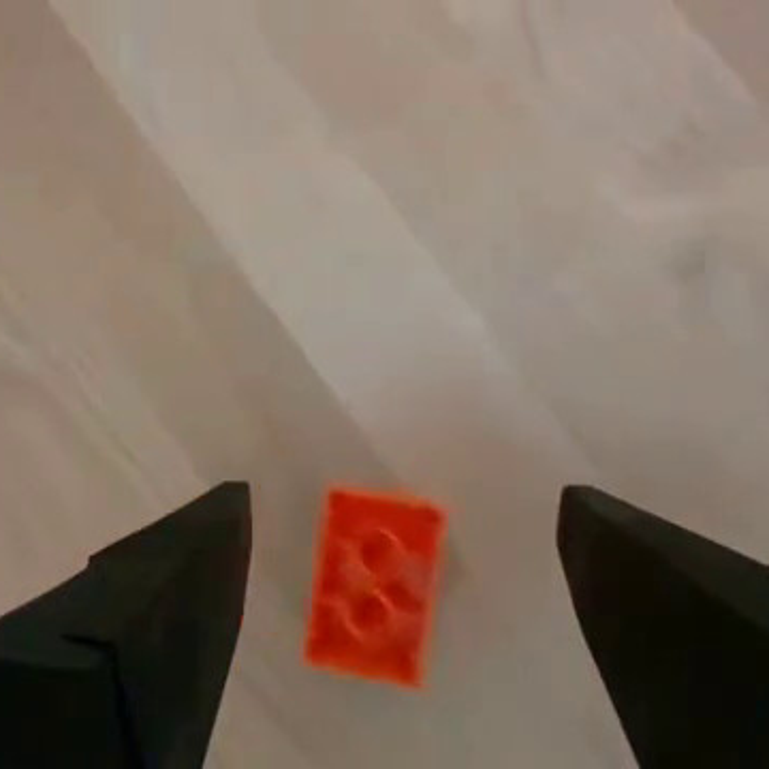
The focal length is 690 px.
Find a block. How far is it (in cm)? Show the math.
Pixel: (379, 586)
Edge pixels: (361, 676), (387, 494)
Apparent size = √((387 − 361)² + (676 − 494)²) = 184 px
Physical size ≈ 4.5 cm
Depth = focal length × physical size / apparent size = 690 × 4.5 / 184 = 16.9 cm
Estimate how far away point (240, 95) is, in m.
0.21
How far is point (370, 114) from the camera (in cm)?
20.0
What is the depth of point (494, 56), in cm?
19.3
